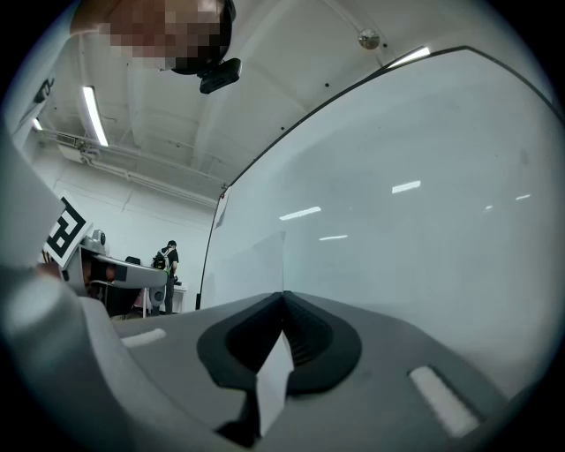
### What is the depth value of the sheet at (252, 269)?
Maybe 293 millimeters.

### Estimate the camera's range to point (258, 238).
319 millimeters from the camera.

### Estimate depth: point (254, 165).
It's about 474 millimeters away.

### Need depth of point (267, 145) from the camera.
I'd estimate 2564 millimeters.

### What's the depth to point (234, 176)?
Maybe 3394 millimeters.

